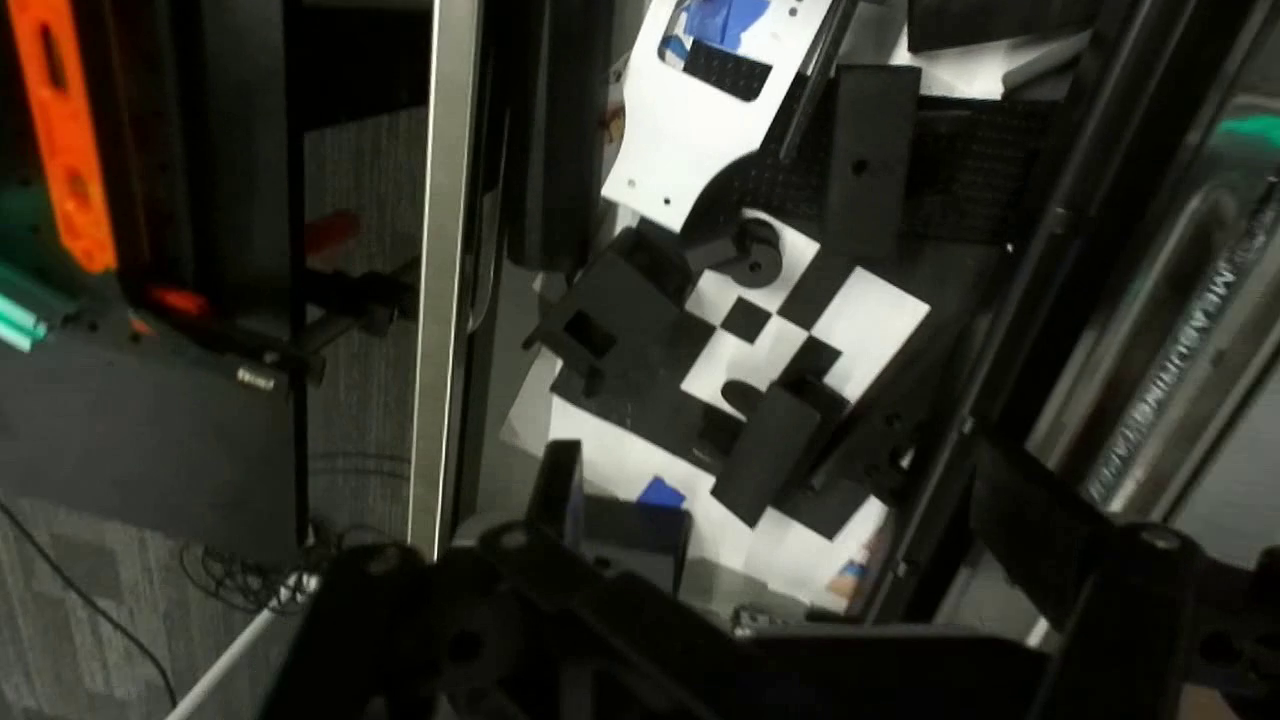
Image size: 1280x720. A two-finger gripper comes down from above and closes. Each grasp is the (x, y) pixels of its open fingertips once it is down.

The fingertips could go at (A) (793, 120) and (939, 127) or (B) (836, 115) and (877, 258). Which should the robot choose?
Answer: A

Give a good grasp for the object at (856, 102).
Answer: [[800, 153], [925, 156]]

